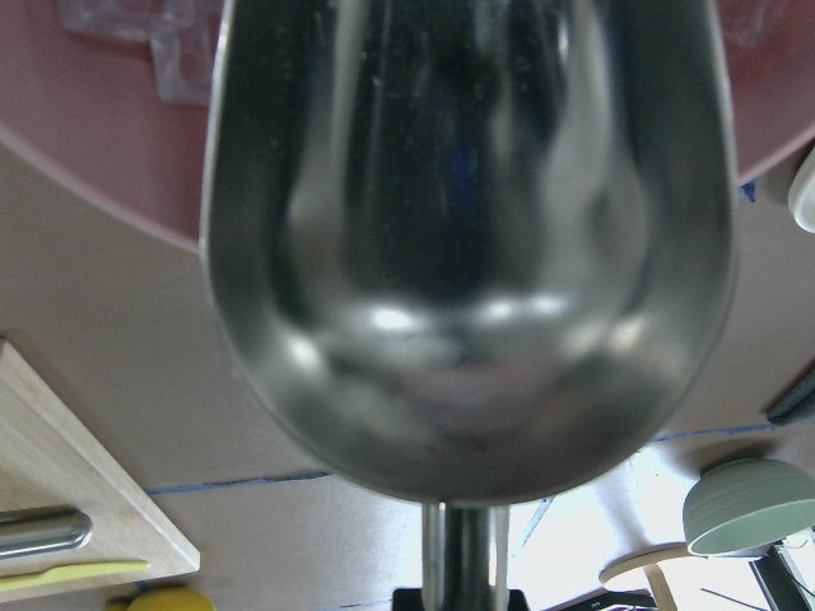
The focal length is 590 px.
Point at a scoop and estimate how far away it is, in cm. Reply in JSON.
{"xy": [467, 232], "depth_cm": 10.8}
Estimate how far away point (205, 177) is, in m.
0.11
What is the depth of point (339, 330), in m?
0.11
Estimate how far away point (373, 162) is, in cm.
10.6
